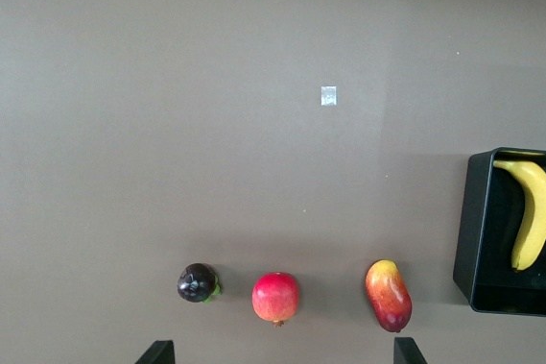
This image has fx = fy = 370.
Q: From this vantage point, how far off is the box, in inches? Just the number.
A: 23.3
Q: Looking at the mango, how wide is it, in inches? Just the number.
A: 2.6
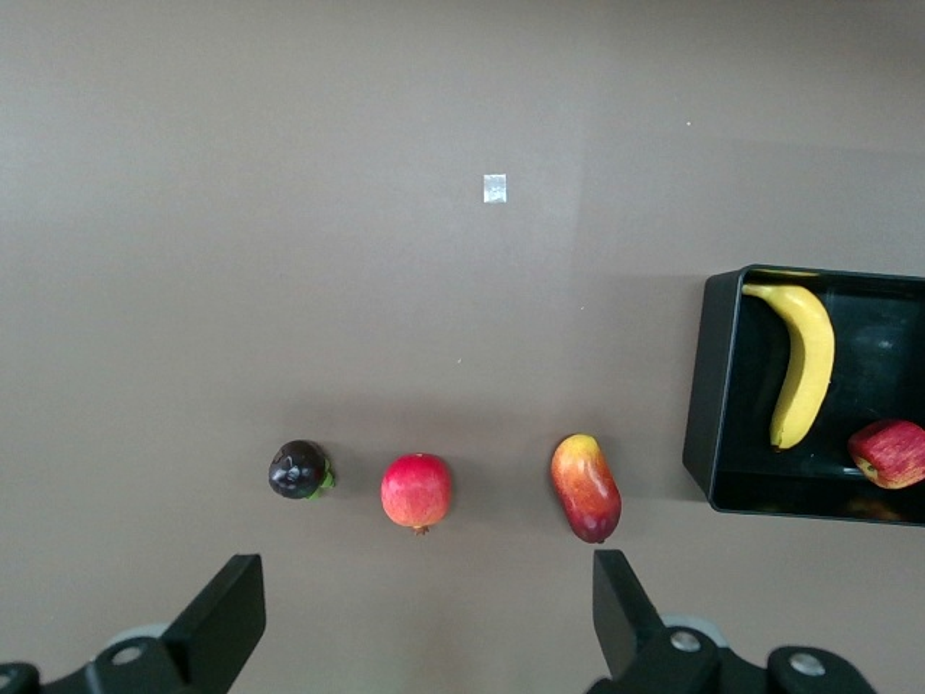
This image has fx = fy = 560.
Q: From this vantage point, how far off is the small dark fruit, in inches? Just the number.
A: 23.3
Q: Looking at the pomegranate, how wide is it, in inches? Just the number.
A: 3.0
